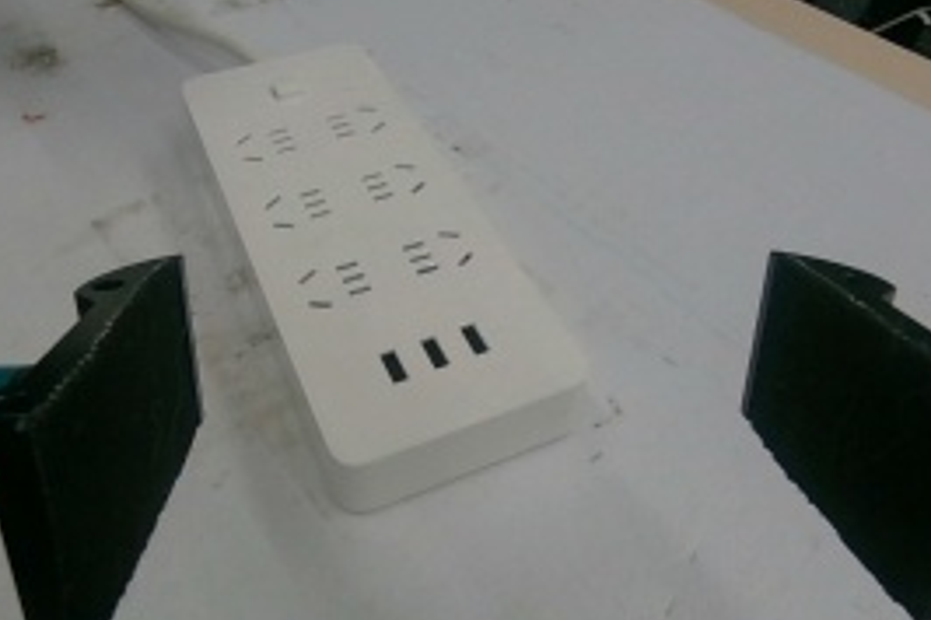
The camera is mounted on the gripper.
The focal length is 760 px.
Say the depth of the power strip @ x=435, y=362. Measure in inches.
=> 9.4 inches.
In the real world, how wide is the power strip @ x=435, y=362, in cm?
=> 8.4 centimeters.
